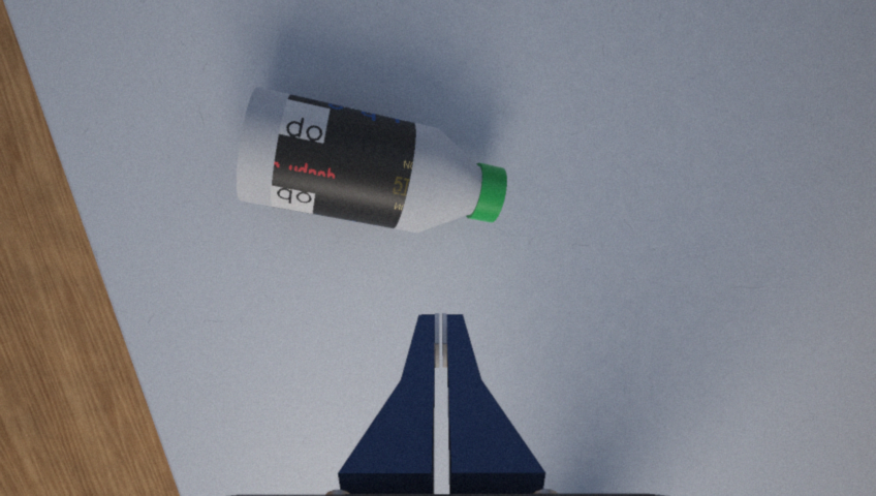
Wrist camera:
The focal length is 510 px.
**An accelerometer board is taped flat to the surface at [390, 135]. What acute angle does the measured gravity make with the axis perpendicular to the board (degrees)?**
~44 deg

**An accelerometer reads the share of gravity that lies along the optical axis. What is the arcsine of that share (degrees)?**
~72 deg

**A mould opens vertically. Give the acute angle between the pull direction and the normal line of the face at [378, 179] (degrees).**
~3 deg

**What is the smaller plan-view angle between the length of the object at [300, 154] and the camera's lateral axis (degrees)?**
~13 deg

